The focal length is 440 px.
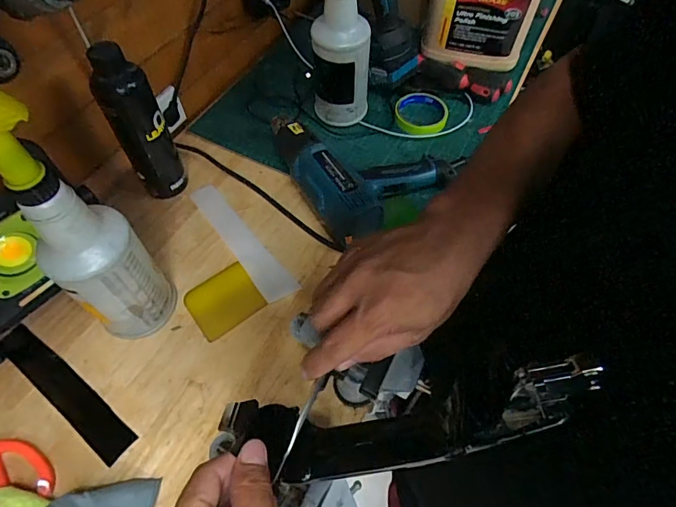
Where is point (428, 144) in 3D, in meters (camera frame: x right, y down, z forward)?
(0.144, -0.175, 0.679)

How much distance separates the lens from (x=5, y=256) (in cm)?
47.7

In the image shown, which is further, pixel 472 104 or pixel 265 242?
pixel 472 104

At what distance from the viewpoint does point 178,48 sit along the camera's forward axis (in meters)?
0.674

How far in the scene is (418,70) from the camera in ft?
2.373

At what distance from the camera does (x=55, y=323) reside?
0.523 meters

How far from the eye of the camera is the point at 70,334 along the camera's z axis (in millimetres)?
518

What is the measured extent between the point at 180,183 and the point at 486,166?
434 millimetres

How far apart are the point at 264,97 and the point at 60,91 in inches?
11.74

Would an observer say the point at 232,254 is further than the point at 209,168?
No

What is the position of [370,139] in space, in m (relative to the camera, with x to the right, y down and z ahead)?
(0.053, -0.185, 0.688)

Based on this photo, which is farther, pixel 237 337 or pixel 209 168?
pixel 209 168

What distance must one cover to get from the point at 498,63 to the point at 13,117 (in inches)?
28.30

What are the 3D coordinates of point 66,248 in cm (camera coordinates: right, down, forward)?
(-23.8, -0.5, 38.4)

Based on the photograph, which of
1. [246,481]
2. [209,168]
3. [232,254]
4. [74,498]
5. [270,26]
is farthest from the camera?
[270,26]

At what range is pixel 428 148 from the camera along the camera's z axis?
2.230 feet

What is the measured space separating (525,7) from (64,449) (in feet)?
2.760

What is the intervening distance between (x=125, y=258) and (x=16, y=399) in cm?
22.4

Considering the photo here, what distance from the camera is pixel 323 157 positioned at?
0.570m

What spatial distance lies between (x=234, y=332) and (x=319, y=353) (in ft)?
0.880

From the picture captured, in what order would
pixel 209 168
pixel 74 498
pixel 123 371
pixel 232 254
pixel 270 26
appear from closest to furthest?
pixel 74 498, pixel 123 371, pixel 232 254, pixel 209 168, pixel 270 26

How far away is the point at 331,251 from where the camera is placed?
585 mm

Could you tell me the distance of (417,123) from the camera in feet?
2.301
